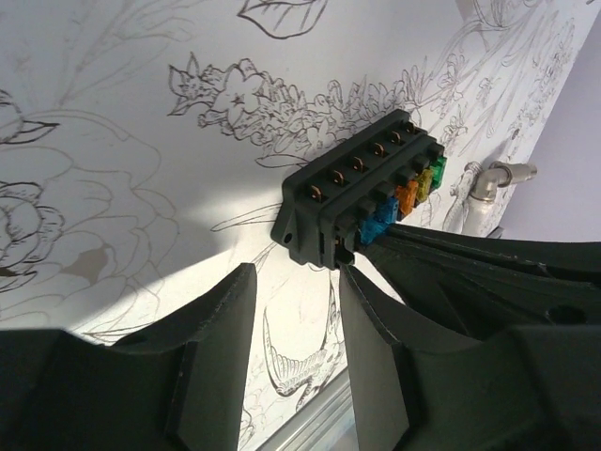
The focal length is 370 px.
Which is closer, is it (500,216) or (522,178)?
(522,178)

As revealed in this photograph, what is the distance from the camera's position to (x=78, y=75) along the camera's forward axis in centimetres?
8.9

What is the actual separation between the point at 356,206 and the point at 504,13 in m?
0.212

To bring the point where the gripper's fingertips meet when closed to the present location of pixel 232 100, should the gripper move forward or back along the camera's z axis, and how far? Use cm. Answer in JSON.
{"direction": "back", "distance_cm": 2.4}

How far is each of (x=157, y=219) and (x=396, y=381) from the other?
3.73 inches

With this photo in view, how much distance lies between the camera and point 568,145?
23.07 inches

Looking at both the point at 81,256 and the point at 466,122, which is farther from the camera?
the point at 466,122

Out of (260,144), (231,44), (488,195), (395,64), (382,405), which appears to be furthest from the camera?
(488,195)

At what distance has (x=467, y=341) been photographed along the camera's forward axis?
7.6 centimetres

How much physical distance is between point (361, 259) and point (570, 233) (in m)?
0.568

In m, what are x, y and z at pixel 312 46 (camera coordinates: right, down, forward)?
(0.004, -0.069, 0.141)

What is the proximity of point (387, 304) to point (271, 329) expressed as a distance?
133 millimetres

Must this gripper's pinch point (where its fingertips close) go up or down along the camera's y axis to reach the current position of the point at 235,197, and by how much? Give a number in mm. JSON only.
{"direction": "up", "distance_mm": 30}

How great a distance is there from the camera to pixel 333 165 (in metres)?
0.175

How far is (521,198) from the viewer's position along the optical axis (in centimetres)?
66.7

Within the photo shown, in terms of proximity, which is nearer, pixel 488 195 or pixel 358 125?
pixel 358 125

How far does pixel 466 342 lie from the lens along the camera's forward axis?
0.074m

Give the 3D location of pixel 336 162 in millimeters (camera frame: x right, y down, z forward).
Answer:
(17, -31, 175)

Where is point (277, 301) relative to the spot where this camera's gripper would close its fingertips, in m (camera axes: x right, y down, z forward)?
(-0.007, 0.024, 0.059)

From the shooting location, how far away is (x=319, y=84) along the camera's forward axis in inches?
6.05

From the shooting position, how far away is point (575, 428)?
0.096ft

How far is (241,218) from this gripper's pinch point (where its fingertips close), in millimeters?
29

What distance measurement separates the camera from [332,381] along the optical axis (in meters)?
0.354

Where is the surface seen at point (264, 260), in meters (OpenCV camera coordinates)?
(-0.018, 0.017, 0.182)

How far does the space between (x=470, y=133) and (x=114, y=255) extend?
30.9 cm

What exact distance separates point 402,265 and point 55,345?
139mm

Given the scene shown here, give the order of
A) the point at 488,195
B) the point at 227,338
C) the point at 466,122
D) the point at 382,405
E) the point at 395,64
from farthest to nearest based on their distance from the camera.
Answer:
the point at 488,195, the point at 466,122, the point at 395,64, the point at 227,338, the point at 382,405
